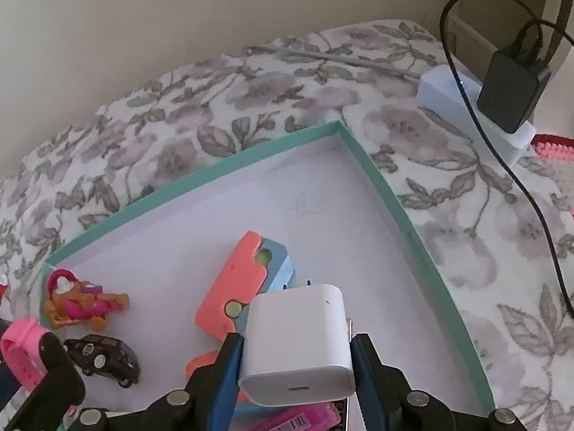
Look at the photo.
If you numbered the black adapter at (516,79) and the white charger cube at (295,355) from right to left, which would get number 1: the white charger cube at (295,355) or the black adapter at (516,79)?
The black adapter.
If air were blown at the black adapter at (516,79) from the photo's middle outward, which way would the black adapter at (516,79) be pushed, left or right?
Right.
